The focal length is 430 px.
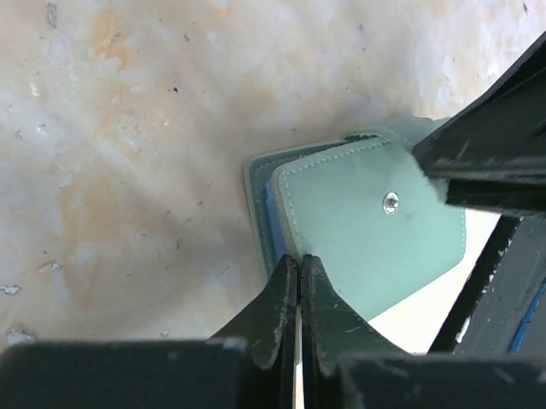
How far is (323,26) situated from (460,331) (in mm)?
188

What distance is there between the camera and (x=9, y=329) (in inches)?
4.46

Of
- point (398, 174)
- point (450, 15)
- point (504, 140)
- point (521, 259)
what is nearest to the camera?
point (504, 140)

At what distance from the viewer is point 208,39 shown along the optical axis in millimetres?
140

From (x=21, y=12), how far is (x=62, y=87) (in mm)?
19

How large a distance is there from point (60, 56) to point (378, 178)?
0.107 meters

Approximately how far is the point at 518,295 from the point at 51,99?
0.296 m

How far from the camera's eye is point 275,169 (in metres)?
0.137

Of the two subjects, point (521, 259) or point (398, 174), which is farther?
point (521, 259)

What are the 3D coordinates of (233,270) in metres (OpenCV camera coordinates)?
(-0.014, 0.023, 0.152)

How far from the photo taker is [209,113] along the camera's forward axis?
0.143 m

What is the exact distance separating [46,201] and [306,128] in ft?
0.305

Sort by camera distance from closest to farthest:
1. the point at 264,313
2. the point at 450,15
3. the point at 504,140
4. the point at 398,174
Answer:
the point at 264,313 < the point at 504,140 < the point at 398,174 < the point at 450,15

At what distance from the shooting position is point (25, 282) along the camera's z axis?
0.115 meters

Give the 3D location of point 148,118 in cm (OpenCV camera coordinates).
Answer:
(-3.7, -2.6, 13.1)

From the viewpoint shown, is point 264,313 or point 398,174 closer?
point 264,313

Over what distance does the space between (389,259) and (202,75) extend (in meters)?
0.098

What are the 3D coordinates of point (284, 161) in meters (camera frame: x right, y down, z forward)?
(0.004, -0.015, 0.152)

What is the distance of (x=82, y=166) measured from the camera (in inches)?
4.77

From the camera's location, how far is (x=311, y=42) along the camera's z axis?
0.165m

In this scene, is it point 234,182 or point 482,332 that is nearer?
point 234,182

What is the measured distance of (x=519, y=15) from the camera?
0.263 meters

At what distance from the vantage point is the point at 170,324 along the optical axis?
14.0cm
